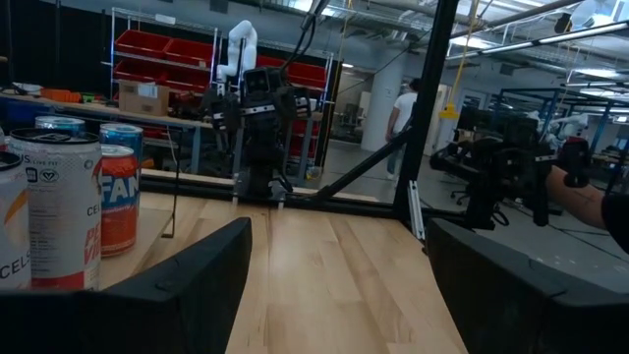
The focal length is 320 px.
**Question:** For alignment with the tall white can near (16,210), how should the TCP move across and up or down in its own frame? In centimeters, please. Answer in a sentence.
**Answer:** The in-plane displacement from the gripper axis to the tall white can near (16,210) amounts to 17.7 cm to the left and 2.0 cm down.

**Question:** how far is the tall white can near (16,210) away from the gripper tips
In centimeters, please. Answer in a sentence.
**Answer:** The fingertips are 18.9 cm from the tall white can near (16,210).

